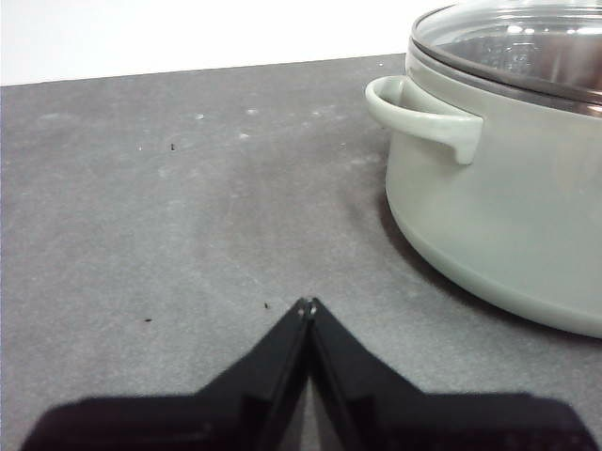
Quick one: depth of the spot at x=224, y=98 in cm?
=> 57.7 centimeters.
Could you figure out which of the spot at x=486, y=222 and the spot at x=395, y=275 is farther away?
=> The spot at x=395, y=275.
What is the depth value of the spot at x=516, y=75 in cm?
=> 18.7 centimeters.
